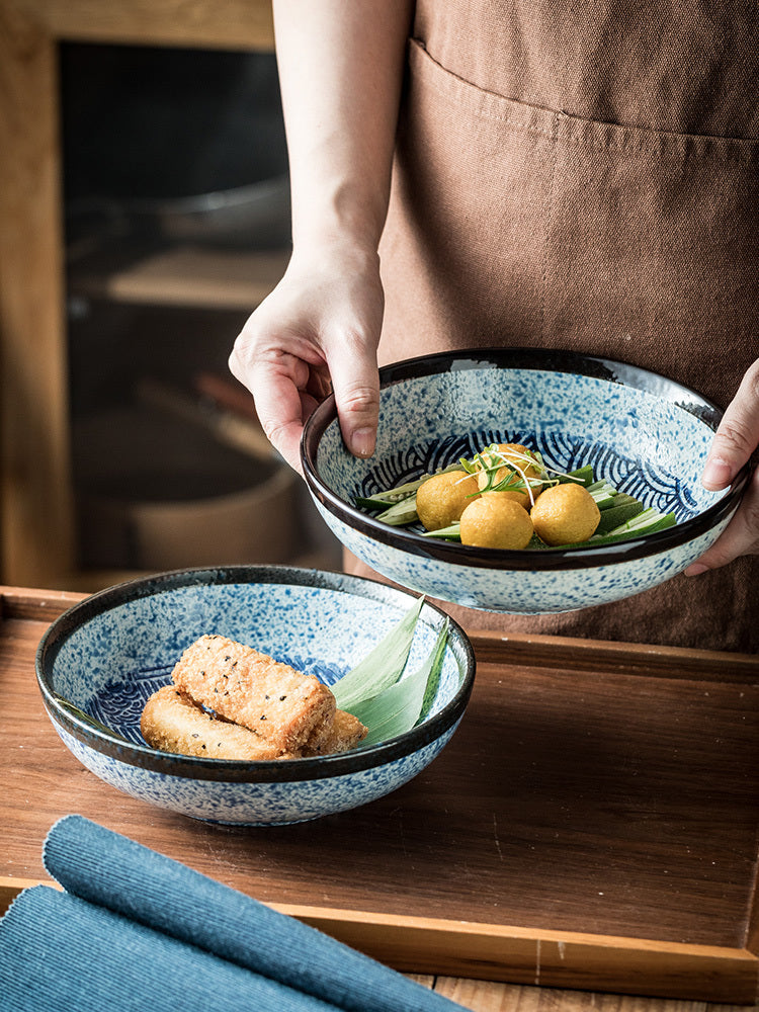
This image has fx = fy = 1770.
Query: Give me the width of the fried dough ball at [496, 523], please. Report lengths in cm. Roughly is fine.
Result: 3cm
Query: The fried dough ball at [496, 523] and the ceramic bowl at [566, 437]: which one is nearer to the camera?
Result: the fried dough ball
Query: What's your best estimate of how long the breaded fried stick at [255, 692] is in cm? Roughly is fine.
Result: 8cm
